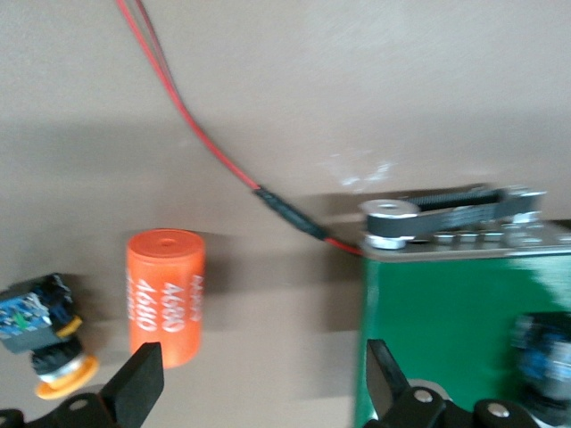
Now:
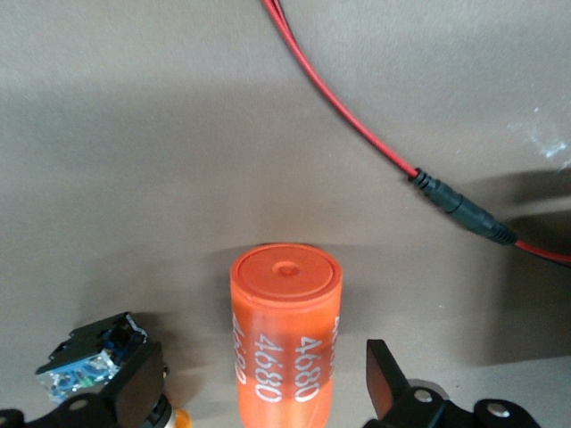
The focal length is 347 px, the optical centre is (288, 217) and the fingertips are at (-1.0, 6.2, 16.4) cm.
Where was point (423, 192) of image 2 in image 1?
[266, 201]
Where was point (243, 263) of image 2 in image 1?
[139, 237]
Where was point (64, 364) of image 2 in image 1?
[2, 301]
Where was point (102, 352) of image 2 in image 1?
[32, 294]
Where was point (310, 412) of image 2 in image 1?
[178, 342]
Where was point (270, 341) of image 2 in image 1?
[147, 284]
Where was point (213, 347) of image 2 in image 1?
[119, 304]
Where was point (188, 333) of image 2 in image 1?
[101, 292]
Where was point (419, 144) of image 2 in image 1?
[262, 169]
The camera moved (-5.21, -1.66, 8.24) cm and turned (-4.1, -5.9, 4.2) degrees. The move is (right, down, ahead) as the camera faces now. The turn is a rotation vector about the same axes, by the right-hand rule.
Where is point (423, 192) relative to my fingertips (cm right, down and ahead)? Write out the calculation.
In image 1: (266, 201)
Lens distortion: small
With the camera's turn undone = (266, 201) rotated by (4.1, 5.9, -4.2) degrees = (300, 176)
Parallax in x = 300 - 423 = -123 px
Pixels from centre = 300 - 288 = 12 px
Depth = (focal length × move right - pixels from centre × move ahead) / parallax = (347 × (-5.21) - 12 × 8.24) / (-123) = (-1807.87 - 98.88) / (-123) = -1906.75 / (-123) = 15.5 cm
Right of the camera = (x - centre x) × depth / focal length = (423 - 288) × 15.5 / 347 = 6.0 cm
Down from the camera = (y - centre y) × depth / focal length = (192 - 217) × 15.5 / 347 = -1.1 cm
From the fingertips = (right, down, depth) - fingertips = (6.0, -1.1, 15.5) - (-1.0, 6.2, 16.4) = (7.0, -7.3, -0.9) cm
Would the fingertips close on that exact spot? no
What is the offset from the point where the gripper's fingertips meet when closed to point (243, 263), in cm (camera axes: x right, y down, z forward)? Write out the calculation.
In image 1: (139, 237)
Lens distortion: small
With the camera's turn undone = (139, 237) rotated by (4.1, 5.9, -4.2) degrees = (181, 221)
Parallax in x = 181 - 243 = -62 px
Pixels from centre = 181 - 288 = -107 px
Depth = (focal length × move right - pixels from centre × move ahead) / parallax = (347 × (-5.21) - (-107) × 8.24) / (-62) = (-1807.87 - (-881.68)) / (-62) = -926.19 / (-62) = 14.9 cm
Right of the camera = (x - centre x) × depth / focal length = (243 - 288) × 14.9 / 347 = -1.9 cm
Down from the camera = (y - centre y) × depth / focal length = (263 - 217) × 14.9 / 347 = 2.0 cm
From the fingertips = (right, down, depth) - fingertips = (-1.9, 2.0, 14.9) - (-1.0, 6.2, 16.4) = (-0.9, -4.2, -1.5) cm
Would the fingertips close on that exact spot? no
